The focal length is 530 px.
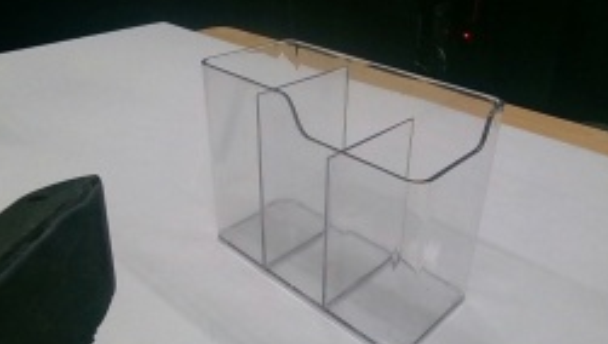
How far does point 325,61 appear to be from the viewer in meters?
0.270

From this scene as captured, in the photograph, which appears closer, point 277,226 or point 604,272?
point 277,226

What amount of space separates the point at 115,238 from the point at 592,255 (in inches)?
10.42

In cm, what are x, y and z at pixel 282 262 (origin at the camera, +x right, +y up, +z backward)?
(-1.0, -4.4, -25.8)

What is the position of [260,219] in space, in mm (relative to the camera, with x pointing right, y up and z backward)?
(-21, -23, -258)

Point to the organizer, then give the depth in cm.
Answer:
[352,195], 20.1 cm

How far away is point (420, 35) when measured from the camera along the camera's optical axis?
1.641 m

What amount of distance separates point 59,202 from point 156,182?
28.3cm

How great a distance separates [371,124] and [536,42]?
166.8cm

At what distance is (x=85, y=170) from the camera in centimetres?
36.4

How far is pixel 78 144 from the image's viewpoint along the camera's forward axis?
1.313ft

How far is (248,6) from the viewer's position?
1552mm

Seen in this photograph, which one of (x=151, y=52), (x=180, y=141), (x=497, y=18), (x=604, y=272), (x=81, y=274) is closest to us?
(x=81, y=274)

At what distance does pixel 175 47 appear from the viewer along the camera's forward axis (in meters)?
0.626

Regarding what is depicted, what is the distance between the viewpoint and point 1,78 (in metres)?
0.517

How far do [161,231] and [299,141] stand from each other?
5.07 inches

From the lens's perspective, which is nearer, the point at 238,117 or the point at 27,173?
the point at 238,117

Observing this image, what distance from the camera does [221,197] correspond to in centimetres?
27.9
